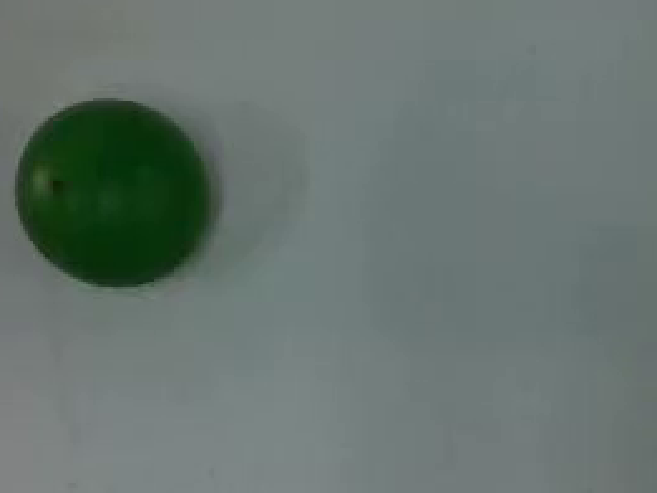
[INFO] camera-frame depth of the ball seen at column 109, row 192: 13.8 inches.
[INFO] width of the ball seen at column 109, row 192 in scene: 1.8 inches.
